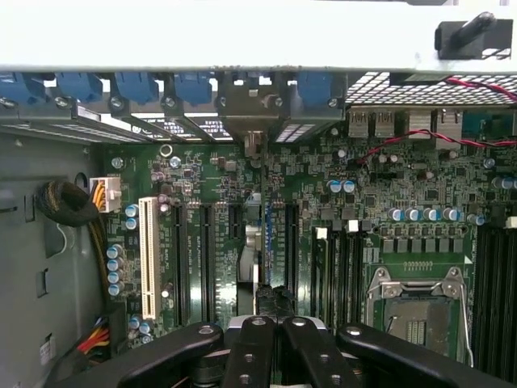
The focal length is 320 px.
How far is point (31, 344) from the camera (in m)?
0.165
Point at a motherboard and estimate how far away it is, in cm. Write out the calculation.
Location: (368, 240)
Edge pixels: (106, 228), (478, 248)
Size in pixels = √((478 − 106)² + (248 − 228)²) = 373 px
Physical size ≈ 27.6 cm
Depth = focal length × physical size ÷ size in pixels = 320 × 27.6 ÷ 373 = 23.7 cm
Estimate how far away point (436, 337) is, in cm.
24.0
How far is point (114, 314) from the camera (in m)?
0.218
